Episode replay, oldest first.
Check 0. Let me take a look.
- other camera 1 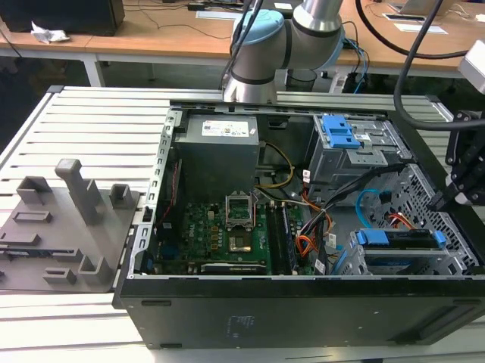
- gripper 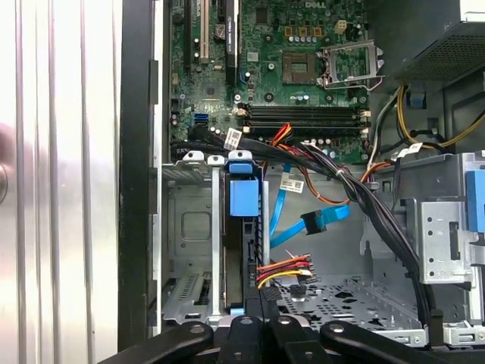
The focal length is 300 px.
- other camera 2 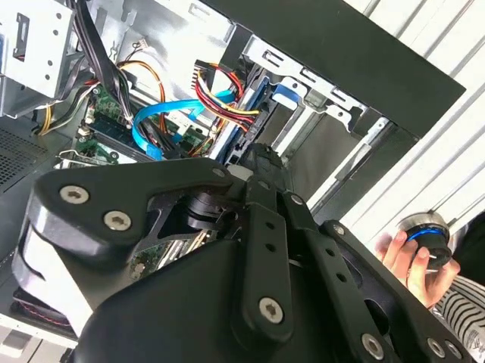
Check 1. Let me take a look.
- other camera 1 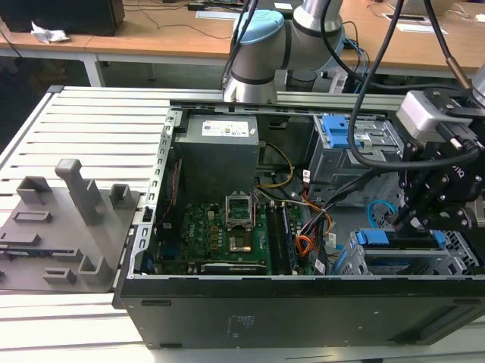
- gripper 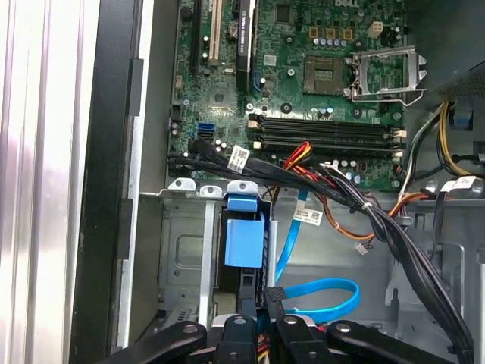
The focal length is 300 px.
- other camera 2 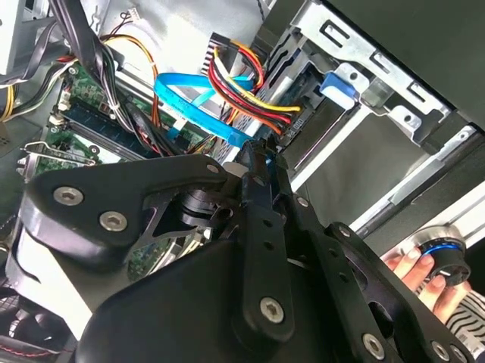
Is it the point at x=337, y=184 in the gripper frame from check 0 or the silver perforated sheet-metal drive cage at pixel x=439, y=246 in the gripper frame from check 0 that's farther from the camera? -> The point at x=337, y=184 in the gripper frame from check 0.
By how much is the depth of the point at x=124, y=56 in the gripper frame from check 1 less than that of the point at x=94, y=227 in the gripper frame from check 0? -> 21.1 cm.
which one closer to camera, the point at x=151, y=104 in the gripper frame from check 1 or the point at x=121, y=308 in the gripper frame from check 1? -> The point at x=121, y=308 in the gripper frame from check 1.
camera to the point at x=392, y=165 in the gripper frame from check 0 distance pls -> 33.4 cm.
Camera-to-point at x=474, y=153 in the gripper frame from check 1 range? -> 32.7 cm.
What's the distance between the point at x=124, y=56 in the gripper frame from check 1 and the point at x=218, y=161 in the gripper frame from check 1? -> 11.1 cm.
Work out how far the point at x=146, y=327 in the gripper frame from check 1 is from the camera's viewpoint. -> 26.4 cm.
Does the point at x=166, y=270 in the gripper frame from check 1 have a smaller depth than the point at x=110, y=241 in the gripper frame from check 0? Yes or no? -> Yes.
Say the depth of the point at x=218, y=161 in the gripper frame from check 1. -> 24.8 cm.
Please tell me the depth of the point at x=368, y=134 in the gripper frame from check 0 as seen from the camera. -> 37.3 cm.
